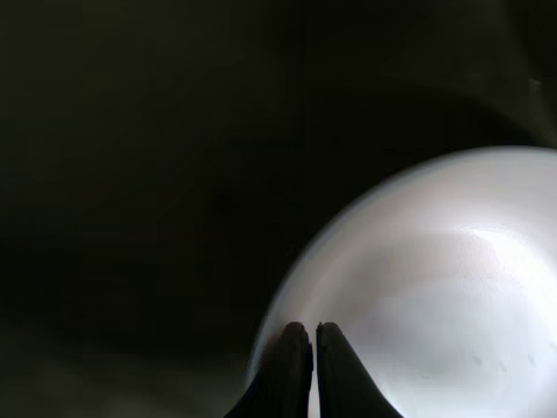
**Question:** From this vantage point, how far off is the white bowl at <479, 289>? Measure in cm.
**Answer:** 11.9 cm

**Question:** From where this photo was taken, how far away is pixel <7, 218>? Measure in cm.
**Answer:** 13.5 cm

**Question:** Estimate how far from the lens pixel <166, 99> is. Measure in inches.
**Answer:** 5.3 in

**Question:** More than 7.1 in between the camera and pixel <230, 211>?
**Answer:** No

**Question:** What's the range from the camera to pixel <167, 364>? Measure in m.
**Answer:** 0.128 m

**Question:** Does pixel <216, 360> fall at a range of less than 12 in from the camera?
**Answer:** Yes

